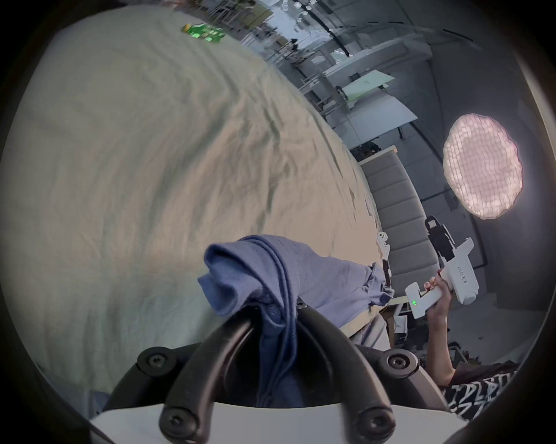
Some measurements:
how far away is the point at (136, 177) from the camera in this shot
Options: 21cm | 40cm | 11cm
11cm
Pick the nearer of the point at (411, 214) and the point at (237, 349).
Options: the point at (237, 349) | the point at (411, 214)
the point at (237, 349)
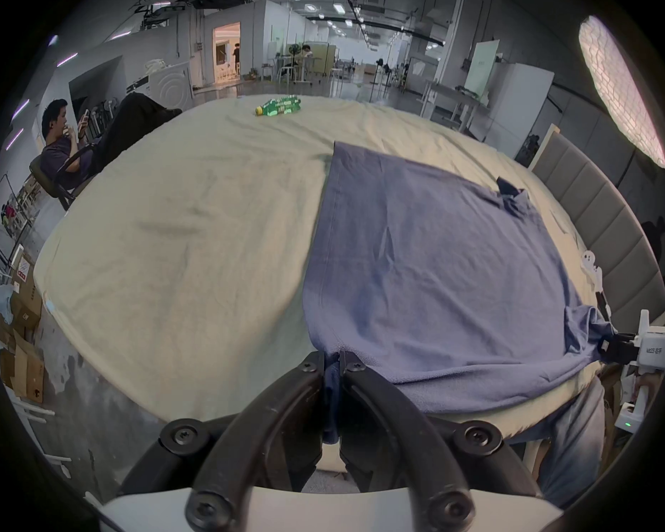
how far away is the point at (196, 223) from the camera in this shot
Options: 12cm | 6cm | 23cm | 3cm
23cm
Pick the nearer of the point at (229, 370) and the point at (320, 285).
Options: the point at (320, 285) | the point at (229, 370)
the point at (229, 370)
